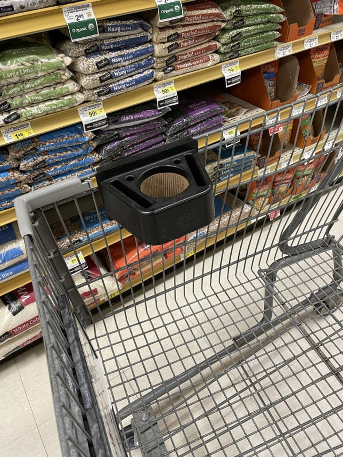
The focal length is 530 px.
**Question:** How far back from the lens is the spot at pixel (32,377)? Tell me briefly.
**Answer:** It's about 52.4 inches away.

**Question:** How far back from the lens is the cup holder opening at (164,185)? Tell me briefly.
**Answer:** It's about 32.1 inches away.

**Question:** How far back from the lens is the white price tag at (80,21)? Tell me briefly.
**Answer:** It's about 38.8 inches away.

**Question:** How far back from the lens is the orange cardboard display at (260,90)? Tell me briefly.
**Answer:** It's about 56.5 inches away.

**Question:** How far back from the lens is the spot at pixel (124,164)? Tell me briefly.
**Answer:** It's about 30.8 inches away.

